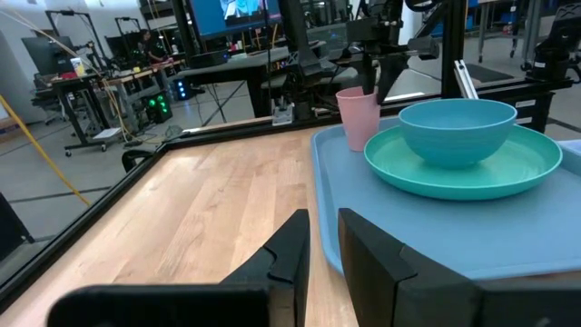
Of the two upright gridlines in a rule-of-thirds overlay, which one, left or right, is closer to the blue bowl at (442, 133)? right
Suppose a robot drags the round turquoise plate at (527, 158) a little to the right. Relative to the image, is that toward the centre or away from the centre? away from the centre
